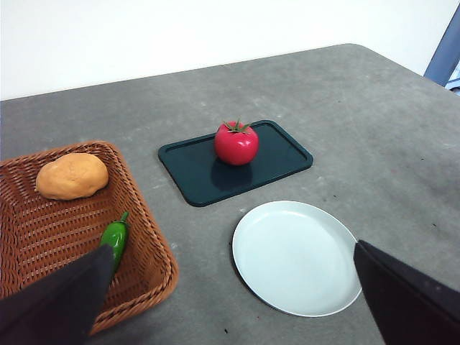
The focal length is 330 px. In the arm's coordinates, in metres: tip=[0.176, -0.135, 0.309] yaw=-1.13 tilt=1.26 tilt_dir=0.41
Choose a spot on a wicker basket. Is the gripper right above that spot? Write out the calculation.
Wicker basket: at (45, 233)
Spot straight below the gripper: below the picture
Gap right in the picture: about -0.239 m
Gap up in the picture: about 0.221 m
Picture right, in the arm's axes = (cos(yaw), sin(yaw)) = (cos(-1.13), sin(-1.13)) = (0.427, -0.904)
Picture up, in the arm's axes = (-sin(yaw), cos(yaw)) = (0.904, 0.427)
Move = gap right * picture right + gap up * picture up = -0.239 * (0.427, -0.904) + 0.221 * (0.904, 0.427) = (0.098, 0.310) m
Target = tip + move = (0.176, -0.135) + (0.098, 0.310) = (0.274, 0.175) m
Length of the move = sqrt(0.098^2 + 0.310^2) = 0.325 m
Lined up (within 0.02 m)? 0.325 >= 0.02, so no
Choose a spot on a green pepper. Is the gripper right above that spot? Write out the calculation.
Green pepper: at (116, 233)
Spot straight below the gripper: below the picture
Gap right in the picture: about -0.135 m
Gap up in the picture: about 0.202 m
Picture right, in the arm's axes = (cos(yaw), sin(yaw)) = (cos(-1.13), sin(-1.13)) = (0.427, -0.904)
Picture up, in the arm's axes = (-sin(yaw), cos(yaw)) = (0.904, 0.427)
Move = gap right * picture right + gap up * picture up = -0.135 * (0.427, -0.904) + 0.202 * (0.904, 0.427) = (0.125, 0.208) m
Target = tip + move = (0.176, -0.135) + (0.125, 0.208) = (0.301, 0.073) m
Length of the move = sqrt(0.125^2 + 0.208^2) = 0.243 m
Lined up (within 0.02 m)? 0.243 >= 0.02, so no
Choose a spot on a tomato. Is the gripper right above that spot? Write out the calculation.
Tomato: at (235, 140)
Spot straight below the gripper: below the picture
Gap right in the picture: about 0.016 m
Gap up in the picture: about 0.390 m
Picture right, in the arm's axes = (cos(yaw), sin(yaw)) = (cos(-1.13), sin(-1.13)) = (0.427, -0.904)
Picture up, in the arm's axes = (-sin(yaw), cos(yaw)) = (0.904, 0.427)
Move = gap right * picture right + gap up * picture up = 0.016 * (0.427, -0.904) + 0.390 * (0.904, 0.427) = (0.359, 0.152) m
Target = tip + move = (0.176, -0.135) + (0.359, 0.152) = (0.535, 0.017) m
Length of the move = sqrt(0.359^2 + 0.152^2) = 0.390 m
Lined up (within 0.02 m)? 0.390 >= 0.02, so no
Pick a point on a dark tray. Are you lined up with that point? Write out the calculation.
Dark tray: at (206, 181)
Spot straight below the gripper: below the picture
Gap right in the picture: about -0.029 m
Gap up in the picture: about 0.353 m
Picture right, in the arm's axes = (cos(yaw), sin(yaw)) = (cos(-1.13), sin(-1.13)) = (0.427, -0.904)
Picture up, in the arm's axes = (-sin(yaw), cos(yaw)) = (0.904, 0.427)
Move = gap right * picture right + gap up * picture up = -0.029 * (0.427, -0.904) + 0.353 * (0.904, 0.427) = (0.307, 0.177) m
Target = tip + move = (0.176, -0.135) + (0.307, 0.177) = (0.483, 0.042) m
Length of the move = sqrt(0.307^2 + 0.177^2) = 0.354 m
Lined up (within 0.02 m)? 0.354 >= 0.02, so no
